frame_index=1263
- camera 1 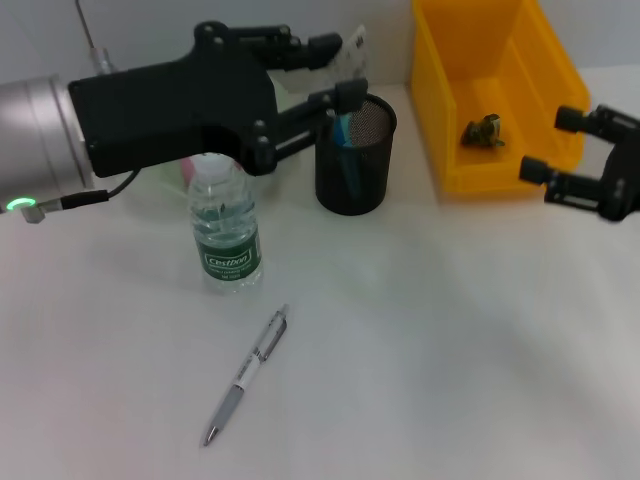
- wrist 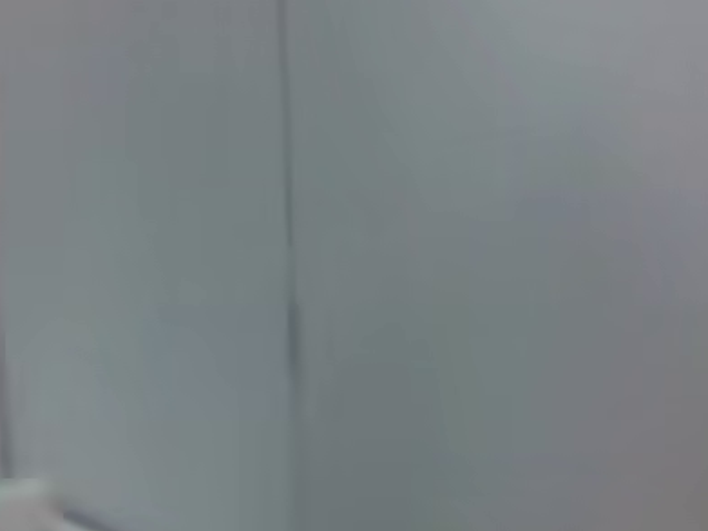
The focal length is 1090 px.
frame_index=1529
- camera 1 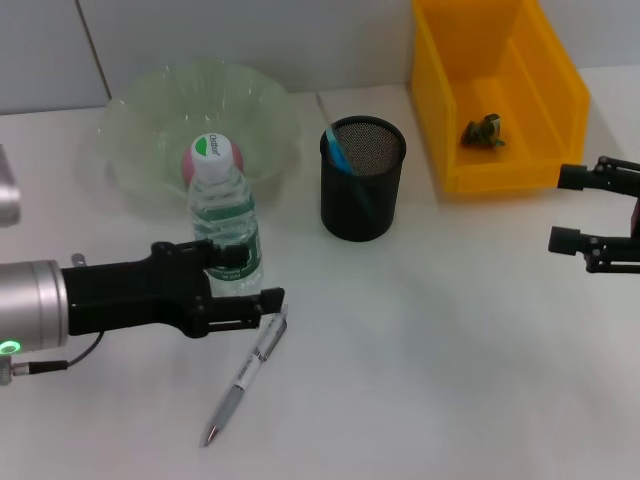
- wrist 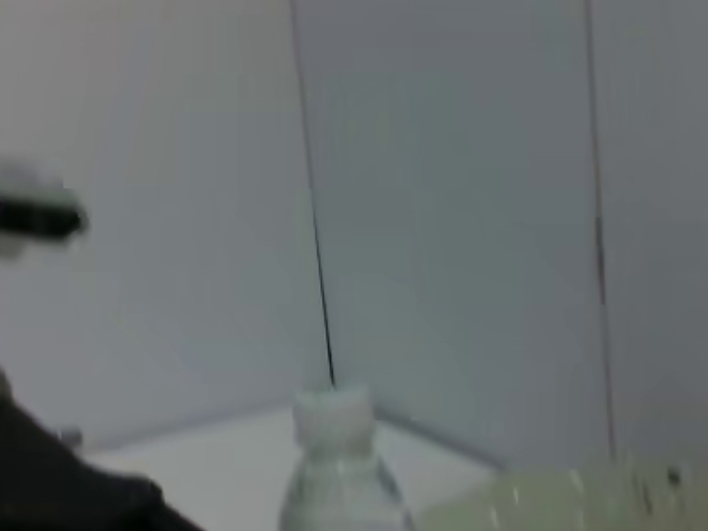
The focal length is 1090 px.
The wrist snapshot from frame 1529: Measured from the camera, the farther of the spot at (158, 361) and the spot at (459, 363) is the spot at (158, 361).
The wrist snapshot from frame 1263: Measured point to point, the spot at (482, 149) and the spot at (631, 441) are fifteen centimetres apart.
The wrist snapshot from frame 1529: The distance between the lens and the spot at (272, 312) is one hundred two centimetres.
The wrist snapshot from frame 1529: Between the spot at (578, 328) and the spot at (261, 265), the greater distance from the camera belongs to the spot at (261, 265).
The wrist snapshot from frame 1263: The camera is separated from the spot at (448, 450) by fifty-eight centimetres.
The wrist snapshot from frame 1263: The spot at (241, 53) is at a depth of sixty-six centimetres.
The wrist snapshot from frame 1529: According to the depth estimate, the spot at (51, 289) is ninety-two centimetres from the camera.
